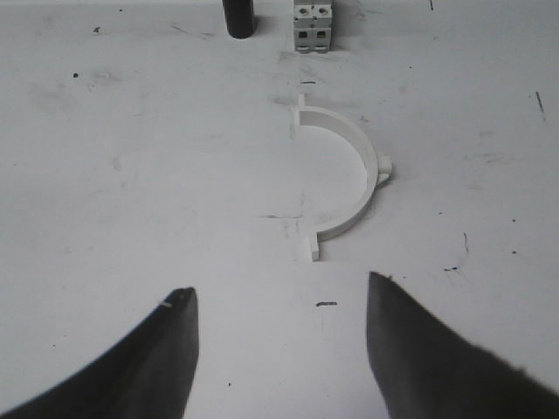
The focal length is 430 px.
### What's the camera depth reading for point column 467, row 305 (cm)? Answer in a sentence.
The distance between the lens and point column 467, row 305 is 31.4 cm.

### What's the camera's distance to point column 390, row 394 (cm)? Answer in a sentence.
The camera is separated from point column 390, row 394 by 10.0 cm.

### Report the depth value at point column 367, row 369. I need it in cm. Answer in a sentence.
The z-distance from the camera to point column 367, row 369 is 29.8 cm.

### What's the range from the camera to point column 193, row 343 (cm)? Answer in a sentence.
From where the picture was taken, point column 193, row 343 is about 10.8 cm away.

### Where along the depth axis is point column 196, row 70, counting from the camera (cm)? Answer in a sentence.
Point column 196, row 70 lies at roughly 43.4 cm from the camera.

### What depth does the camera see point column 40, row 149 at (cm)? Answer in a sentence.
In this image, the depth of point column 40, row 149 is roughly 39.7 cm.

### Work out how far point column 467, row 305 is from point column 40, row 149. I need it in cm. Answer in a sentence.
The segment joining point column 467, row 305 and point column 40, row 149 has a length of 38.4 cm.

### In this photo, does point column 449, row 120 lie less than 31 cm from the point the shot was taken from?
no

